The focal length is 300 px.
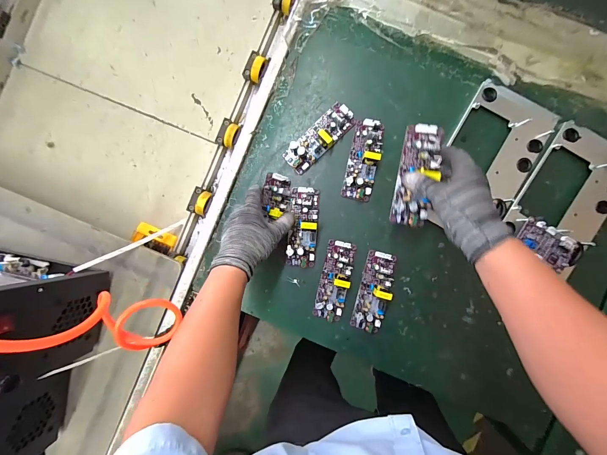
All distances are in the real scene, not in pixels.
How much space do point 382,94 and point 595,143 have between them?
0.379m

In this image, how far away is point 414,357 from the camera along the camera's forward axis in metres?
0.540

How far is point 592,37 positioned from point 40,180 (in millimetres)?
1128

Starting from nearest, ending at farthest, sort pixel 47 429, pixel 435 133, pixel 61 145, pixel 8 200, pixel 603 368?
1. pixel 603 368
2. pixel 435 133
3. pixel 47 429
4. pixel 8 200
5. pixel 61 145

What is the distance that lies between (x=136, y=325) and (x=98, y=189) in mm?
314

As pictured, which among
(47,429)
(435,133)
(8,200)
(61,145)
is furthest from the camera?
(61,145)

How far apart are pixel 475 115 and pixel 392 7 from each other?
0.819 ft

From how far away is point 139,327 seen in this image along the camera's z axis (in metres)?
0.553

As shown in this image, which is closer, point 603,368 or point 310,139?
point 603,368

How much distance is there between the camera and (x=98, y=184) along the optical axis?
2.131 feet

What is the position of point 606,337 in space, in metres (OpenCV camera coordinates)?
(0.265, 0.097, 0.260)

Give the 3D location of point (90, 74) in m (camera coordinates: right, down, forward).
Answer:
(-0.473, -0.341, 0.660)

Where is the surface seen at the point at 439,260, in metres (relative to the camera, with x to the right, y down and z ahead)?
(0.249, 0.060, 0.543)

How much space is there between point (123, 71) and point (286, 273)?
0.569m

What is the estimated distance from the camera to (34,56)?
66.6 centimetres

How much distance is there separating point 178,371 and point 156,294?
0.272m

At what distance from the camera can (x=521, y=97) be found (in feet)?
1.702

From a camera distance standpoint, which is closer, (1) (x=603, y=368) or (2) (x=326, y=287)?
(1) (x=603, y=368)

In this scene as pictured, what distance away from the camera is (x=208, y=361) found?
0.341m

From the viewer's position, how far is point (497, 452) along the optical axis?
660mm

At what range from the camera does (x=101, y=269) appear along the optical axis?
1.768ft

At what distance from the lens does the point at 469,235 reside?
352mm

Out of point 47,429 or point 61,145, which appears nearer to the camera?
point 47,429
